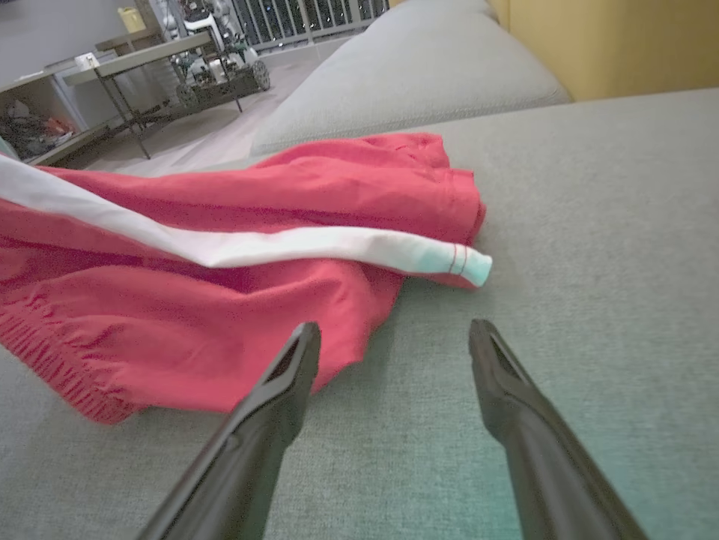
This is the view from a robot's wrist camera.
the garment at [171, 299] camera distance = 17.8 cm
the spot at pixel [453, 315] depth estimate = 18.3 cm
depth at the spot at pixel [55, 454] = 19.0 cm
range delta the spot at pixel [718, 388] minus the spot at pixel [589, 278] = -5.0 cm
